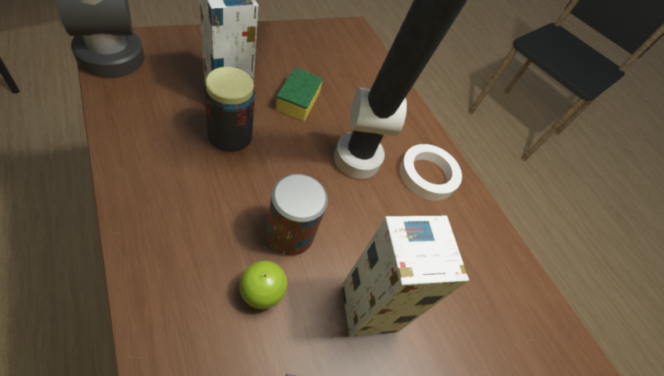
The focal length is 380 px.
The jar at pixel (x=229, y=108) is at a depth of 56.2 centimetres.
Relative to the camera, pixel (x=420, y=81) sits at a depth of 221.6 centimetres.
The distance between the lens and pixel (x=224, y=260) is 54.0 centimetres.
The estimated distance from the sponge at pixel (x=298, y=94) to the jar at pixel (x=229, y=108) is 18.1 centimetres.
The direct distance between pixel (x=135, y=13) and the box at pixel (x=402, y=274) works out to 222.5 centimetres.
Relative to the camera, the sponge at pixel (x=298, y=94) sits at a depth of 70.9 centimetres.
The distance from the camera to the box at pixel (x=402, y=274) is 36.3 centimetres.
The estimated depth of pixel (x=344, y=135) from the camera is 67.9 centimetres.
